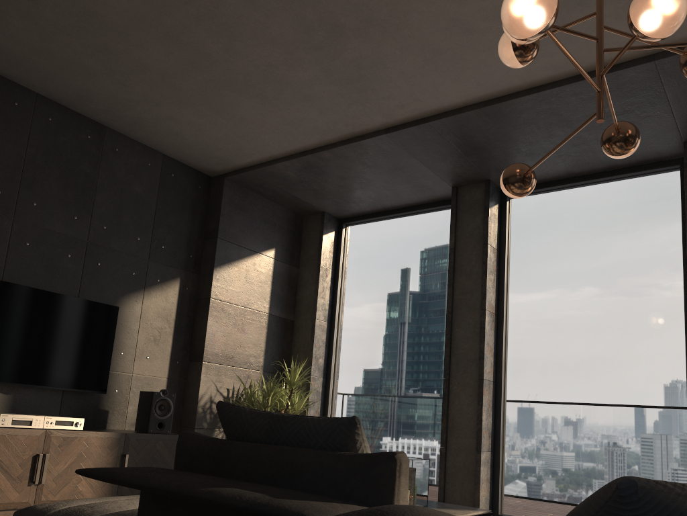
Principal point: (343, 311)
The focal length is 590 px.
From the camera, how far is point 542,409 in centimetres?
498

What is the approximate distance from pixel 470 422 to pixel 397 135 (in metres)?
2.46

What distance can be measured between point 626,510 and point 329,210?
5.75m

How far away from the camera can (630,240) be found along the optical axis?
15.8 ft

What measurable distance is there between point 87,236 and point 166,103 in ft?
4.11

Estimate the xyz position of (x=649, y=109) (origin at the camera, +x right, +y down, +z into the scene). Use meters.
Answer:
(2.10, -1.39, 4.06)

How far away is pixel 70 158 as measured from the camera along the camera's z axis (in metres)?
4.74

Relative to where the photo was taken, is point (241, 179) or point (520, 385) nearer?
point (520, 385)

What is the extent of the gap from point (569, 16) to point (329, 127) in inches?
78.7

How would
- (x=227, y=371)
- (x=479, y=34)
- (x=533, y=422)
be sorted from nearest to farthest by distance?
(x=479, y=34), (x=533, y=422), (x=227, y=371)

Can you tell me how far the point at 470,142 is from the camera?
4.71 metres

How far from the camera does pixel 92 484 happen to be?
166 inches

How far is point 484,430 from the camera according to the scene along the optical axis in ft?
16.4

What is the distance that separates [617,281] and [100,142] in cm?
442

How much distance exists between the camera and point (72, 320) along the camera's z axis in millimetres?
4604

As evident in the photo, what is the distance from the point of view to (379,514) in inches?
42.7

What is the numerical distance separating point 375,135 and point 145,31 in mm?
1846

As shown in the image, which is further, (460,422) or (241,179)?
(241,179)

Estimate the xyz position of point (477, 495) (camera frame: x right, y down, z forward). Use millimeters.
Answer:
(1100, 1503, 4871)

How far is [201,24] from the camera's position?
11.8 feet

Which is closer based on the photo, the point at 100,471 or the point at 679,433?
the point at 100,471

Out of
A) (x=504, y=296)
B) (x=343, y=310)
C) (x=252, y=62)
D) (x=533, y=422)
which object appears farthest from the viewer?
(x=343, y=310)

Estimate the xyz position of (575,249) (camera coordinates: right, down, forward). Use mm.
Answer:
(1991, -537, 5074)
